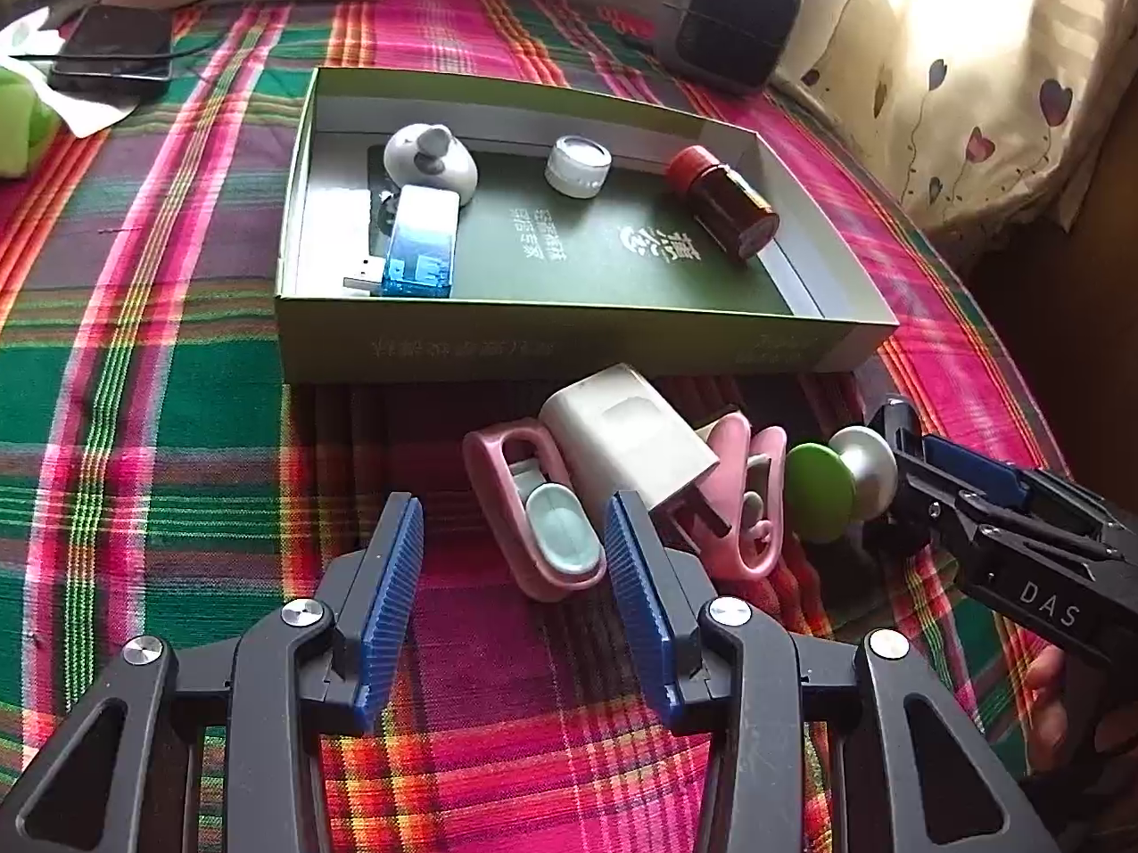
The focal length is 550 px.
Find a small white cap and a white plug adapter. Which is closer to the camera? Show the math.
Small white cap: pixel (579, 166), depth ≈ 22.9 cm
White plug adapter: pixel (623, 442), depth ≈ 13.2 cm
Compare the depths: 13.2 < 22.9
Closer to the camera: white plug adapter
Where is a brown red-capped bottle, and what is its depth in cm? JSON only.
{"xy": [726, 201], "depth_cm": 23.1}
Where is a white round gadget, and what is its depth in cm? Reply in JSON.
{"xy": [432, 161], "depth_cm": 20.0}
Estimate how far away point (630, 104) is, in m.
0.252
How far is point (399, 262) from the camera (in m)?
0.167
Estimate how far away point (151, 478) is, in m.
0.123
